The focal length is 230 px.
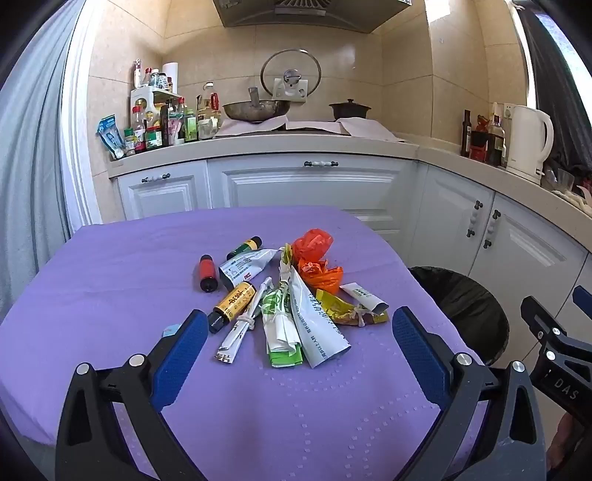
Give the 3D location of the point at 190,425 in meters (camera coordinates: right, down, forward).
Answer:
(-0.087, 0.142, 0.125)

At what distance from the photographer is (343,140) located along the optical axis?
0.702 meters

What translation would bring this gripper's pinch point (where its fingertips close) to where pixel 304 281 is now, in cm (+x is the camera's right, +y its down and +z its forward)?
(0.7, 0.4, 13.8)

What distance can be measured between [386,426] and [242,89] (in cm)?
140.1

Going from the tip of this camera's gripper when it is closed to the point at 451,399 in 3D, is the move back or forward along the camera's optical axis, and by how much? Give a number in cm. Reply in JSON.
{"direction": "back", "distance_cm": 8.3}

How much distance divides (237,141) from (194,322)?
69.7cm

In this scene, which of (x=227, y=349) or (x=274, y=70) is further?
(x=274, y=70)

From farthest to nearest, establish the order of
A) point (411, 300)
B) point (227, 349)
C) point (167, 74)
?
1. point (167, 74)
2. point (411, 300)
3. point (227, 349)

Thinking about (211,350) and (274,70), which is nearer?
(211,350)

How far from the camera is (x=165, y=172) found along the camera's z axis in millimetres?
666

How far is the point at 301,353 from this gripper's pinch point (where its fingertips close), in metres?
0.088

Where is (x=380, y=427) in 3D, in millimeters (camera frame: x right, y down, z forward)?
(64, 141, 129)

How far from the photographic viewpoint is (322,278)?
0.261m

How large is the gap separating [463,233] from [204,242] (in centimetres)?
73.8

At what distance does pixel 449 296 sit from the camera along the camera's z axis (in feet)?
1.386

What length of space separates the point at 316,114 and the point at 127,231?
3.721 feet

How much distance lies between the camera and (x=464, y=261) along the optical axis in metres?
0.601

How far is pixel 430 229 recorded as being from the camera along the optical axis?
30.58 inches

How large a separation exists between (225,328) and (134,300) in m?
0.151

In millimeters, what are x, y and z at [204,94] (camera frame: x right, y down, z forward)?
(-425, -689, 781)

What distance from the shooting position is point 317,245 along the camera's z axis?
265 mm

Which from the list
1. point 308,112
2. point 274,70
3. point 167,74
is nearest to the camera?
point 167,74

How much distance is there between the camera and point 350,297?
269 mm

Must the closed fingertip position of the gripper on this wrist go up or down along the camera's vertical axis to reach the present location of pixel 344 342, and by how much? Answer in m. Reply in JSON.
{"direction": "down", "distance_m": 0.050}

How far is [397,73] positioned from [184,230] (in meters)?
1.304

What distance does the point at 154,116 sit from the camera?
2.250 ft

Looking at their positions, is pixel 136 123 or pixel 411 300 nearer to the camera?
pixel 411 300
